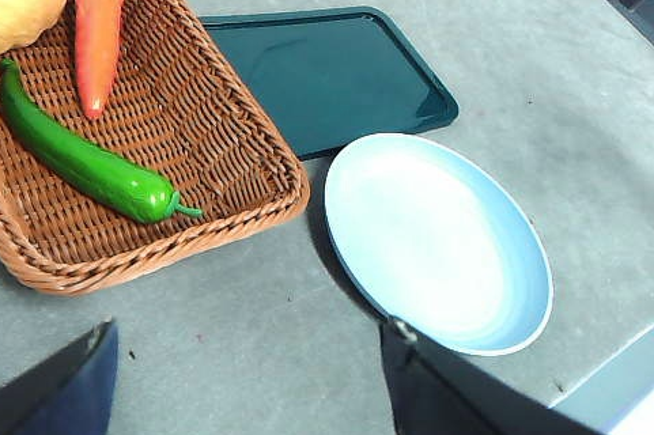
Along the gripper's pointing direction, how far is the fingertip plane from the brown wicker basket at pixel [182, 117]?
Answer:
32.7 cm
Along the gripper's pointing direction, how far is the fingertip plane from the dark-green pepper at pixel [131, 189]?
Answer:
23.6 cm
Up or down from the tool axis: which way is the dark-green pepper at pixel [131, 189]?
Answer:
Down
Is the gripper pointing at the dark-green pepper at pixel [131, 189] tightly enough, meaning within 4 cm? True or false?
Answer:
False
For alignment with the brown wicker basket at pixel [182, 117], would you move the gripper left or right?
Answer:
Left
